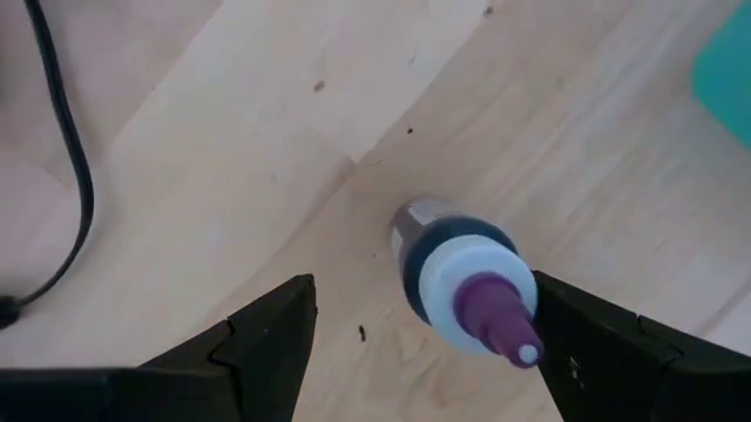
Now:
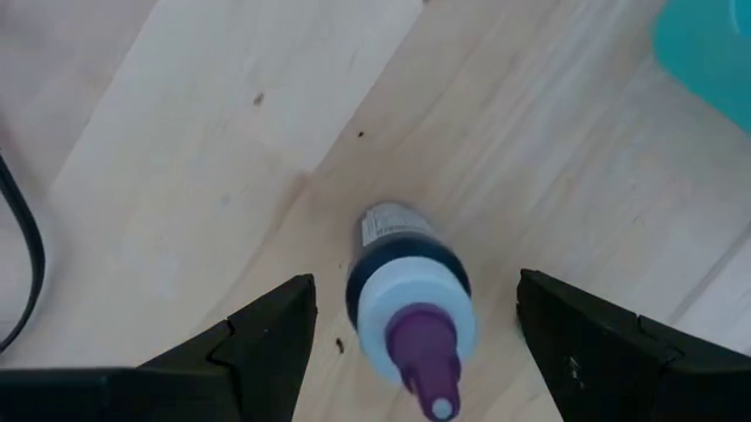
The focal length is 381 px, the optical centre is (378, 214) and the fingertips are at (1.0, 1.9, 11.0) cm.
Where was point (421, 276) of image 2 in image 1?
[486, 248]
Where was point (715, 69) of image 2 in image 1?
out of view
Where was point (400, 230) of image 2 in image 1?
[456, 213]
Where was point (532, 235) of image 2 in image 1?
[563, 244]
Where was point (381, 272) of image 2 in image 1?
[445, 246]
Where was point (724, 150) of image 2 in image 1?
out of view
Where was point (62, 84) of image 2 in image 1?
[136, 51]
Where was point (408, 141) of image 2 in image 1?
[454, 143]
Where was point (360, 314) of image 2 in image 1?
[424, 285]
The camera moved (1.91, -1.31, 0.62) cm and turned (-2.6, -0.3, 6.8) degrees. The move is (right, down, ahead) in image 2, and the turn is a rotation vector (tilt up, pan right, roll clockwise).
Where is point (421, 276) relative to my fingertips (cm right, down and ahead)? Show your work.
Match in image 1: (486, 248)
Lens distortion: small
Corrected for the turn = (486, 248) rotated by (2.6, 0.3, -6.8) degrees = (490, 218)
Parallax in x = 490 - 421 = 69 px
Pixels from centre = 490 - 378 = 112 px
Depth = (focal length * move right - pixels from centre * move ahead) / parallax = (381 * 1.91 - 112 * 0.62) / 69 = (727.71 - 69.44) / 69 = 658.27 / 69 = 9.5 cm
Right of the camera = (x - centre x) * depth / focal length = (421 - 378) * 9.5 / 381 = 1.1 cm
Down from the camera = (y - centre y) * depth / focal length = (276 - 214) * 9.5 / 381 = 1.5 cm
From the fingertips = (right, down, depth) - fingertips = (1.1, 1.5, 9.5) - (1.0, 1.9, 11.0) = (0.1, -0.4, -1.5) cm
Between the fingers? yes
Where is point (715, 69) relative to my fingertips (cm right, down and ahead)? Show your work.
Match in image 1: out of view, so can't triangulate
Depth by eye ≈ 15.1 cm
Right of the camera ≈ 13.5 cm
Down from the camera ≈ -5.8 cm
From the fingertips = (right, down, depth) - fingertips = (13.5, -5.8, 15.1) - (1.0, 1.9, 11.0) = (12.5, -7.7, 4.1) cm
Between the fingers? no
